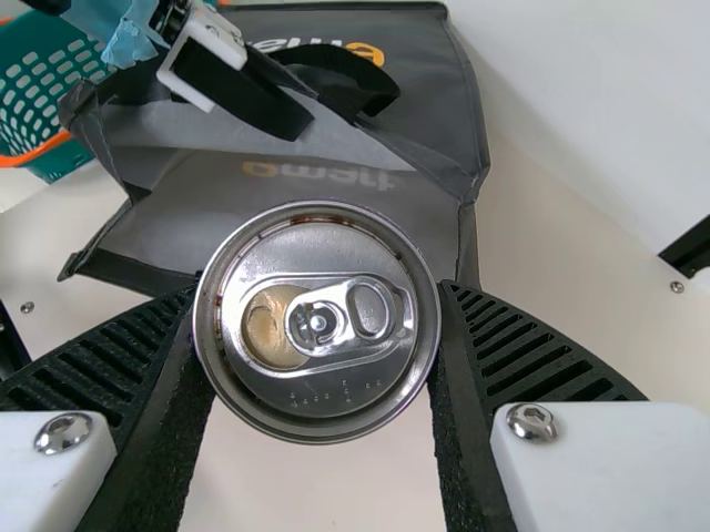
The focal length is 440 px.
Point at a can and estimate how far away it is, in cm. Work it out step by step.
Position in the image: (316, 313)
Edge pixels: (193, 322), (439, 322)
Span in the image = 439 - 193 = 246 px
True span ≈ 5.5 cm
Depth = focal length * true span / span in the image = 440 * 5.5 / 246 = 9.8 cm
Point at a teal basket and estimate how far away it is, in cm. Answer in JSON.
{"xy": [46, 55], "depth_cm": 61.8}
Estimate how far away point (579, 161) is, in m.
0.493
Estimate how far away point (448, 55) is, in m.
0.376
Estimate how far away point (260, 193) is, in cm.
41.5
